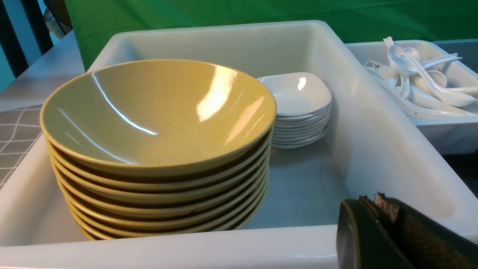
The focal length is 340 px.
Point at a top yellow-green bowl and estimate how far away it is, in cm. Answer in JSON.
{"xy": [150, 118], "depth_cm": 40.7}
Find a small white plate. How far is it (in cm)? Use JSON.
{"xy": [299, 90], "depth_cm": 56.6}
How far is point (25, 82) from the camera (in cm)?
84.7
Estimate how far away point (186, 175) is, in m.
0.258
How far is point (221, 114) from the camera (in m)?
0.402
